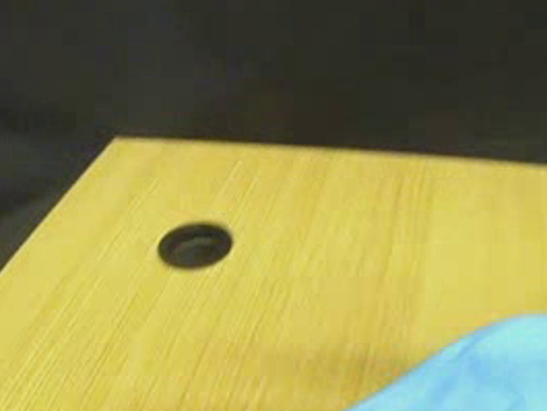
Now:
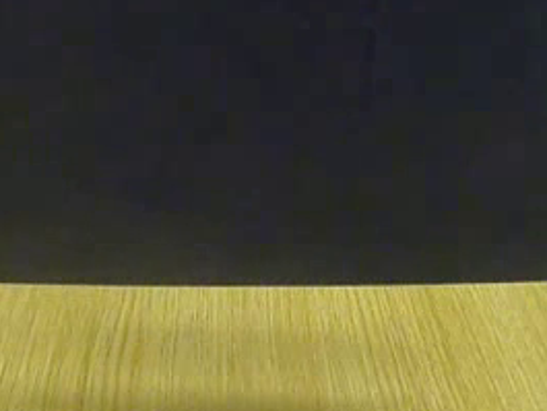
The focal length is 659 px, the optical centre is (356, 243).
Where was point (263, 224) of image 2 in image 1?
[519, 116]
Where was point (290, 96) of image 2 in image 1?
[541, 40]
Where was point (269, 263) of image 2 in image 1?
[519, 143]
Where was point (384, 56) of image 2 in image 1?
out of view
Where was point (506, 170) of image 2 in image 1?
out of view
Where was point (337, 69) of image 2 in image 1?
out of view
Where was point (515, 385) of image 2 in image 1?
out of view
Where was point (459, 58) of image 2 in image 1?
out of view
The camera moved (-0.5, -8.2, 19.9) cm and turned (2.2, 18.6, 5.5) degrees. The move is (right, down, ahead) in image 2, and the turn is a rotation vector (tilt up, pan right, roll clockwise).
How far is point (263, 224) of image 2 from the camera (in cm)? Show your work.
Match in image 1: (519, 116)
Lens distortion: too large to triangulate
Estimated depth ≈ 28.4 cm
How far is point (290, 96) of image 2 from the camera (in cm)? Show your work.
Match in image 1: (541, 40)
Lens distortion: too large to triangulate
Estimated depth ≈ 23.3 cm
